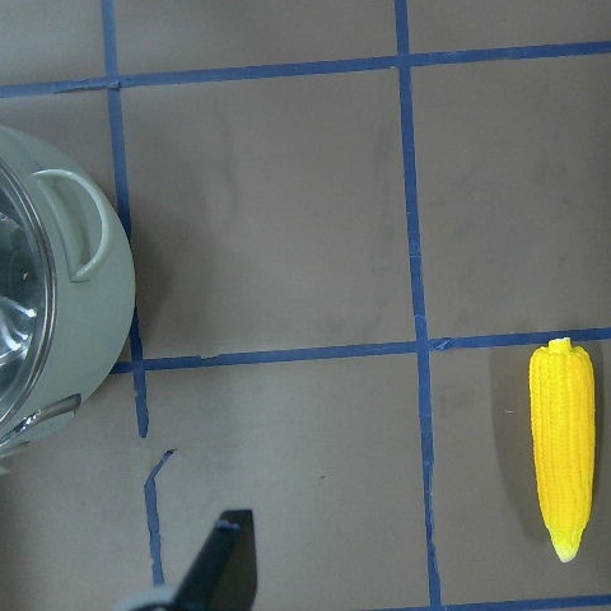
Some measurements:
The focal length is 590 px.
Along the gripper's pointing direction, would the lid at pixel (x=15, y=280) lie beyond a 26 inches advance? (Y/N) N
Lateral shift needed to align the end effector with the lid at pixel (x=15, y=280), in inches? 12.1 inches to the left
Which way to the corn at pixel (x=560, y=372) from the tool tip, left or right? right
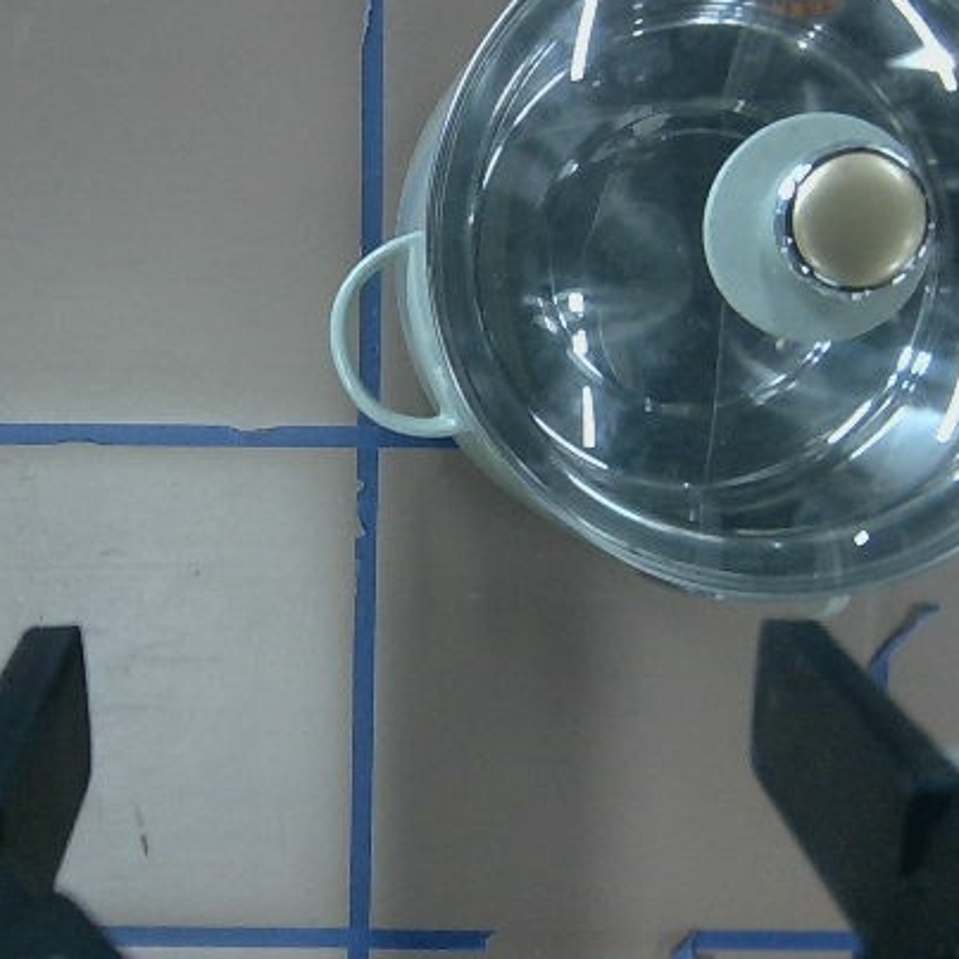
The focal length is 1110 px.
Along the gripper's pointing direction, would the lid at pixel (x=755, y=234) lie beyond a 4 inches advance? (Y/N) Y
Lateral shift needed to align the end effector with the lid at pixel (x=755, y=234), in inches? 4.2 inches to the right
